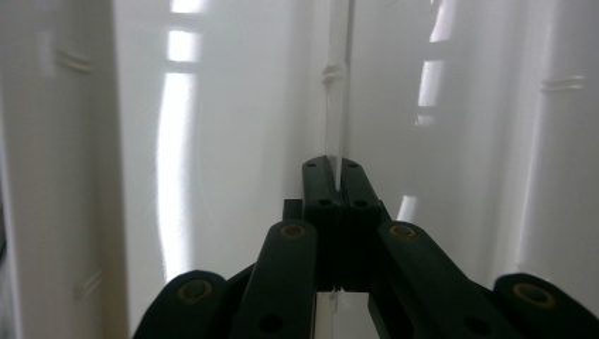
- In this photo, does pixel column 127, row 146 lie less than 9.9 inches from the point the shot was taken from?
a) Yes b) No
- a
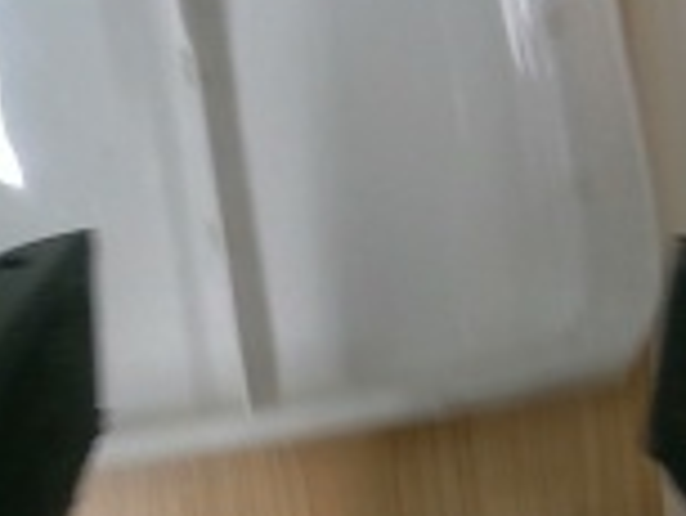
- In this photo, does pixel column 204, row 316 lie less than 10 inches from the point the shot was taken from?
a) No b) Yes
- b
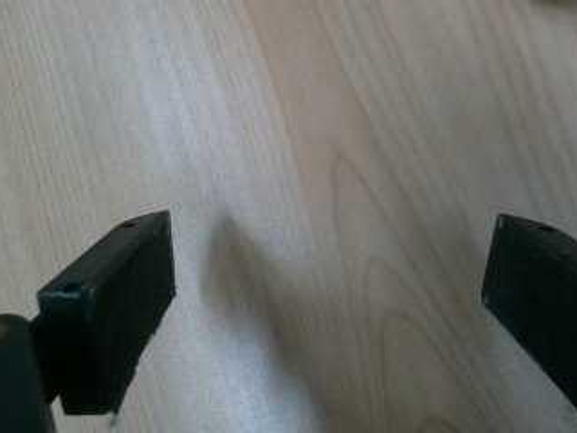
- In this photo, does pixel column 439, row 128 lie less than 7 inches from the point the shot was taken from?
a) No b) Yes
- b
